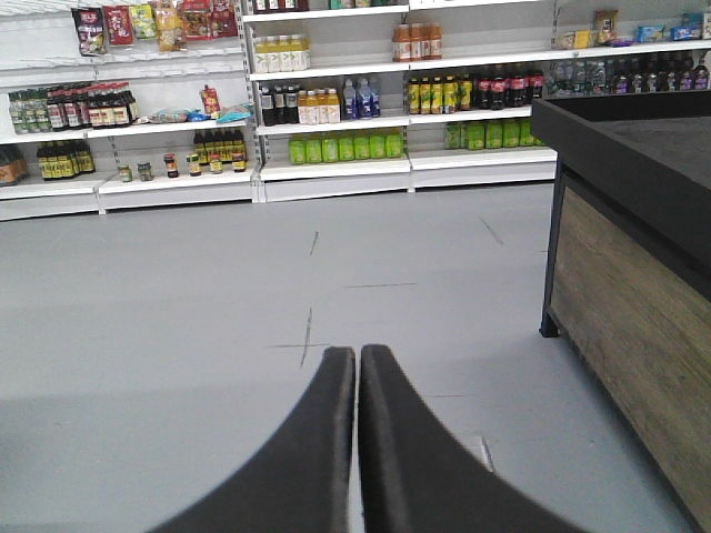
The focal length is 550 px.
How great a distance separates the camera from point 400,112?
331.7cm

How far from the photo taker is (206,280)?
2306mm

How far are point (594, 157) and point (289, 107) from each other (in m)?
2.253

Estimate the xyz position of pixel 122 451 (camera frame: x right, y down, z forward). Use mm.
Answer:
(-587, 515, 1414)

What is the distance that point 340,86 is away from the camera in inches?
128.12

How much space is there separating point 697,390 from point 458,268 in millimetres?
1308

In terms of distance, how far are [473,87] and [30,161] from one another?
2.733 m

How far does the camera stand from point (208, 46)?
3.245 meters

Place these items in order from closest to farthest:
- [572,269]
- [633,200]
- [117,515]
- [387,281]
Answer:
[633,200] → [117,515] → [572,269] → [387,281]

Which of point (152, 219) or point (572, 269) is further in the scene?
point (152, 219)

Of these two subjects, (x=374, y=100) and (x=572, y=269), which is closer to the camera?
(x=572, y=269)

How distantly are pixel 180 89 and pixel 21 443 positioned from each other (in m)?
2.417

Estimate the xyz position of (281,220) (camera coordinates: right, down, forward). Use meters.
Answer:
(-0.382, -0.155, 2.919)

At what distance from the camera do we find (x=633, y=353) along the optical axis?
3.942ft

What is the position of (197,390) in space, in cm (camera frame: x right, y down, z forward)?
(-45.9, 41.5, 162.5)

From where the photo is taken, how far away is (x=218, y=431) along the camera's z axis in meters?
1.461

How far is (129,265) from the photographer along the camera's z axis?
2.500m

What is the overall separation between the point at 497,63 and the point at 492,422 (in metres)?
2.311

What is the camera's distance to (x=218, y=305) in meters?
2.097

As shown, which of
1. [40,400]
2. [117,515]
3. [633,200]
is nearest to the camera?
[633,200]

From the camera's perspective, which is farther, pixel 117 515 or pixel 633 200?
pixel 117 515

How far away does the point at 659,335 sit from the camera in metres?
1.096

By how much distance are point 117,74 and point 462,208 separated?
218.5 centimetres
